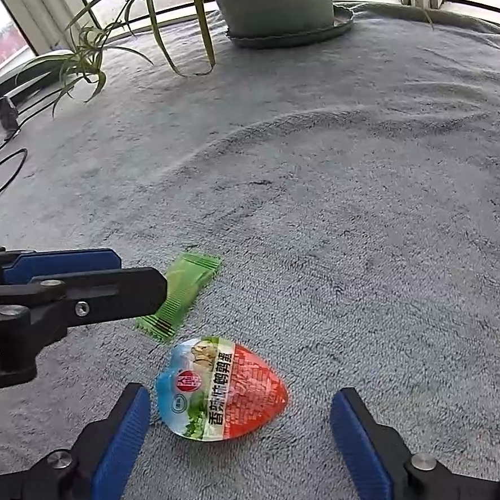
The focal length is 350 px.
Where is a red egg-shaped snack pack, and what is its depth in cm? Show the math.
Location: (220, 389)
Endpoints: (164, 368), (270, 421)
Size in the image = sqrt((270 - 164)^2 + (421 - 368)^2) = 119 px
Actual size: about 4.4 cm
Depth = focal length * actual size / size in the image = 350 * 4.4 / 119 = 12.9 cm
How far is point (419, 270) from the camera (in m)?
0.137
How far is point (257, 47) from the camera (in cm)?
29.7
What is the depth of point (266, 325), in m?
0.146
